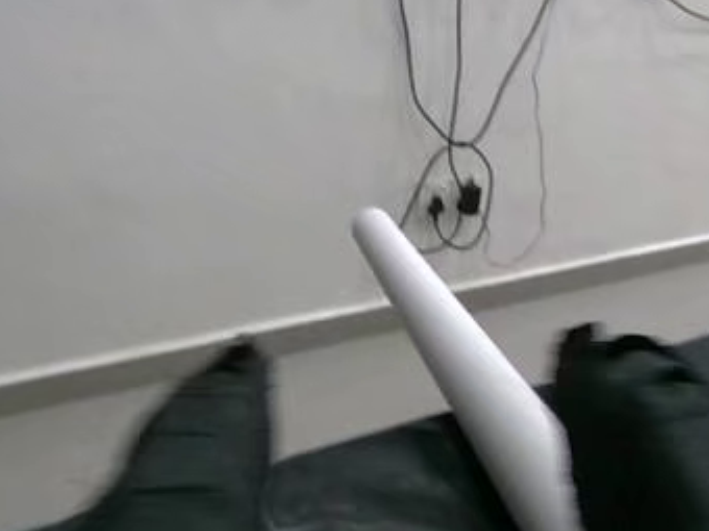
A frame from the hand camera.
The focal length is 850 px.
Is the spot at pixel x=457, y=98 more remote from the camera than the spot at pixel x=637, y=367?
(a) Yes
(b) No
(a)
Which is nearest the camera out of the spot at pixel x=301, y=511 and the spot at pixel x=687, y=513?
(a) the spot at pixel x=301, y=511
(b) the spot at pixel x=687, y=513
(b)
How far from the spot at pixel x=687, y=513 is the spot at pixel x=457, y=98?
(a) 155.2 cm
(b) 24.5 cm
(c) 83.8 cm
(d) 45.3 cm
(a)
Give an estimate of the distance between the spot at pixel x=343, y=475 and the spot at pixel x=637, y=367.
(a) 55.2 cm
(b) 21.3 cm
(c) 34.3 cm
(b)
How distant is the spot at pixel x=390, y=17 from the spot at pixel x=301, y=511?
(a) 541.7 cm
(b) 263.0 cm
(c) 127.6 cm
(c)
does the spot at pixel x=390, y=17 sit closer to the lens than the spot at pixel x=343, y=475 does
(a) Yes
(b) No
(b)
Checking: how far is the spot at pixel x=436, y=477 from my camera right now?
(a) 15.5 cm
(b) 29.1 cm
(b)
